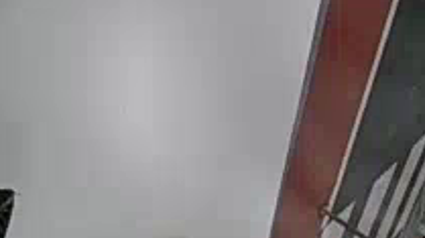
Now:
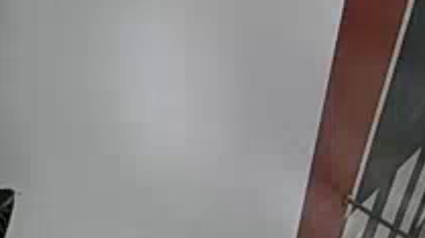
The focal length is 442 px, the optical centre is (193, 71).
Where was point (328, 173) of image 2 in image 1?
[305, 185]
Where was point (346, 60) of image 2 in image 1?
[325, 73]
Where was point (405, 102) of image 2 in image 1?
[382, 116]
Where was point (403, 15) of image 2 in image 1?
[382, 31]
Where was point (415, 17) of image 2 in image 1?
[393, 33]
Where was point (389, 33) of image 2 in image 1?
[367, 48]
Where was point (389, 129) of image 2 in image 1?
[366, 142]
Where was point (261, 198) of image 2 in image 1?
[228, 213]
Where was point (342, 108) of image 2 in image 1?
[320, 121]
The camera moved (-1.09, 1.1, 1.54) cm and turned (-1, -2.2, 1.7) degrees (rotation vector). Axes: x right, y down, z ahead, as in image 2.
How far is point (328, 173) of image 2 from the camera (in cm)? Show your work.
Match in image 1: (305, 185)
Lens distortion: small
Without the rotation = (305, 185) rotated by (1, 2.2, -1.7) degrees = (326, 174)
Disparity in x = 326 - 328 = -2 px, too small to triangulate
Depth ~ 301.0 cm
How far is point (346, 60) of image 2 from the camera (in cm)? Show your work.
Match in image 1: (325, 73)
Lens distortion: small
Without the rotation = (325, 73) rotated by (1, 2.2, -1.7) degrees = (344, 61)
Disparity in x = 344 - 346 = -2 px, too small to triangulate
Depth ~ 247.7 cm
